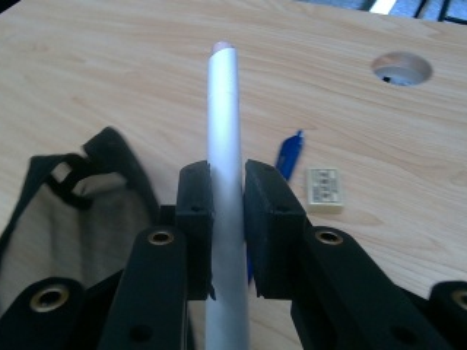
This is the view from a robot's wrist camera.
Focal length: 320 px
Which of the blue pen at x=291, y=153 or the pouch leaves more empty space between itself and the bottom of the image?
The blue pen
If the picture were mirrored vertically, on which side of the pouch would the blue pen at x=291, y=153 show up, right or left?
Right
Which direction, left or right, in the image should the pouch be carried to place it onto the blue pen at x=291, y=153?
Right
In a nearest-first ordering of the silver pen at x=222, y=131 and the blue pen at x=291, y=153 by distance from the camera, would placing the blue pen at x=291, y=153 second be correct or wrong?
Correct
